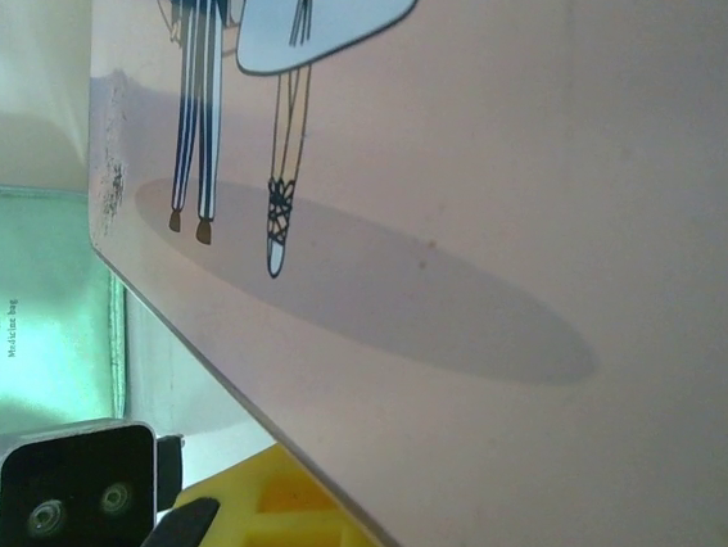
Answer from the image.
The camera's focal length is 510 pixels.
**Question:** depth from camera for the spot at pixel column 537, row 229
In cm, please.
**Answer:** 3.8 centimeters

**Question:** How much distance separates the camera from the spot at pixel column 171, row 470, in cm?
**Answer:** 17.0 centimeters

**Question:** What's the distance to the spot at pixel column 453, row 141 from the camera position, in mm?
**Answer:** 43 millimeters

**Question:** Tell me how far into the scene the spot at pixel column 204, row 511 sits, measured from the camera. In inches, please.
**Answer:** 2.4 inches

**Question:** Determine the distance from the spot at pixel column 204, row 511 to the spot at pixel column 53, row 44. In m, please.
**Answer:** 0.660 meters

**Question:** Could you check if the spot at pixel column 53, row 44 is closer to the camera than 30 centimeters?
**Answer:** No

